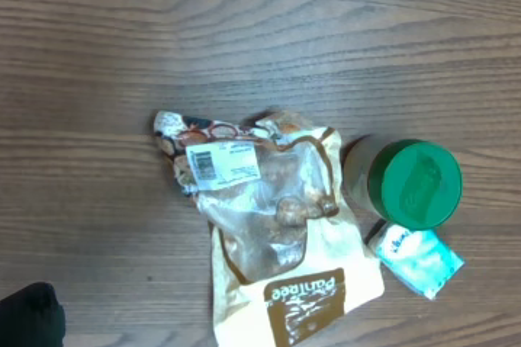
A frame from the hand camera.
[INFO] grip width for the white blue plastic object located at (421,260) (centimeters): 4.8
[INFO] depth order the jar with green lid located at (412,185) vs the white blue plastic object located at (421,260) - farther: white blue plastic object
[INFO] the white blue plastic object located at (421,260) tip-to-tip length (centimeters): 7.5
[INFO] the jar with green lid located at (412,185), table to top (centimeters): 8.4
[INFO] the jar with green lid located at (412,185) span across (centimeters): 5.9
